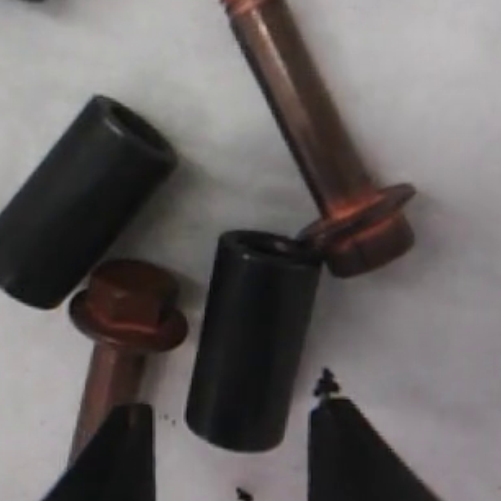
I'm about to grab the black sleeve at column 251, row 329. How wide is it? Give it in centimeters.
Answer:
around 1.7 cm
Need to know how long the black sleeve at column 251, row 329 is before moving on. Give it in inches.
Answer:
around 1.4 in
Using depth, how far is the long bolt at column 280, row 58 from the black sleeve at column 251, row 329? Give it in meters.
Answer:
around 0.043 m
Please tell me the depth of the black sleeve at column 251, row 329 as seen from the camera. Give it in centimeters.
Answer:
around 12.9 cm
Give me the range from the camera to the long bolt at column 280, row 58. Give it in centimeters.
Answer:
around 12.5 cm
